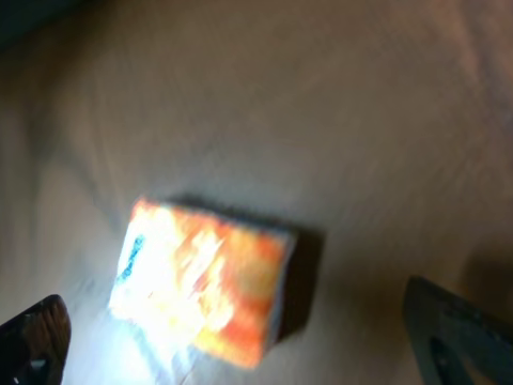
What's the minimum gripper opening that fits around the skewed box in cm? Just the number. 5.3
Tell me the distance from the viewpoint to the skewed box. Measure in cm. Just the number. 14.1
